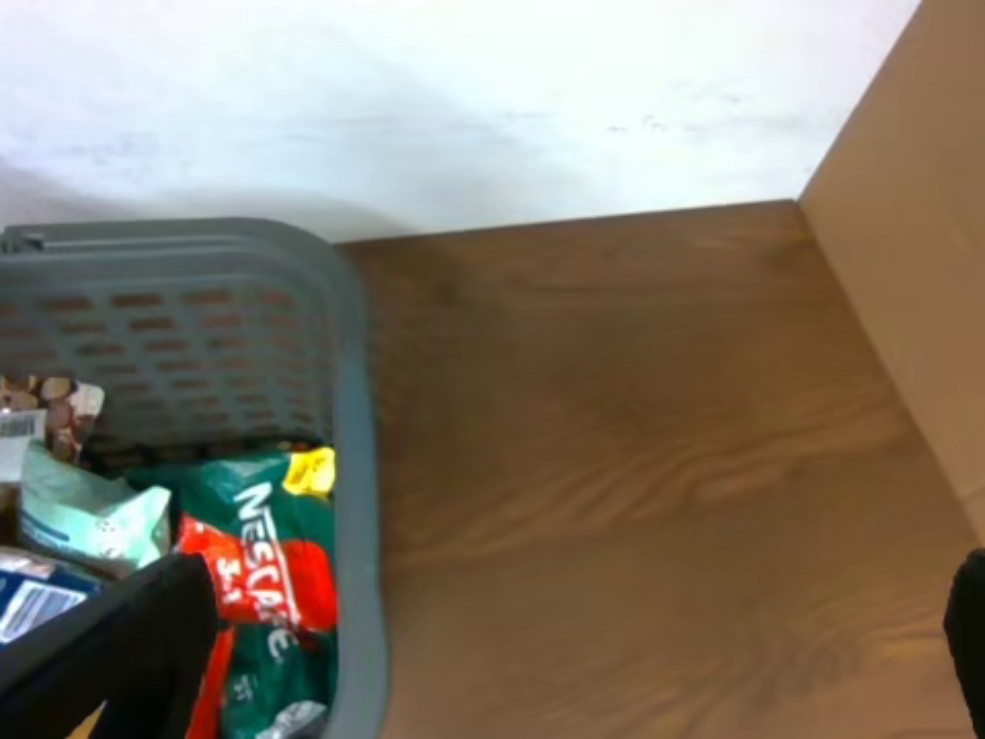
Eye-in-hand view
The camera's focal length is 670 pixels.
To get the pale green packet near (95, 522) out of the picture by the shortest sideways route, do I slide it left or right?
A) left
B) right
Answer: A) left
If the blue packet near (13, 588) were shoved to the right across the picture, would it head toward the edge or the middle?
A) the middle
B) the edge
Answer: A) the middle
